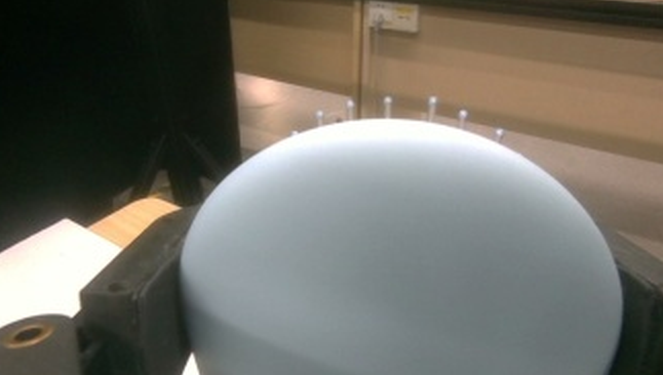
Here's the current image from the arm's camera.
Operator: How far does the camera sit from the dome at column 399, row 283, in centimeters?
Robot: approximately 6.6 centimeters
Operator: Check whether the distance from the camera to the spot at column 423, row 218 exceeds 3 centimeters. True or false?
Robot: true
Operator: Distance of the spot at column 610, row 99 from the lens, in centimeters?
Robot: approximately 128.7 centimeters
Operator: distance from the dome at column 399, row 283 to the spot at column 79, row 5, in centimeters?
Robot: approximately 129.8 centimeters
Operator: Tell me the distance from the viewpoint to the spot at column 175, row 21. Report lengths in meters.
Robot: approximately 1.240 meters
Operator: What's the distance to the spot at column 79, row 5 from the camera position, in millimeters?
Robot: approximately 1101 millimeters
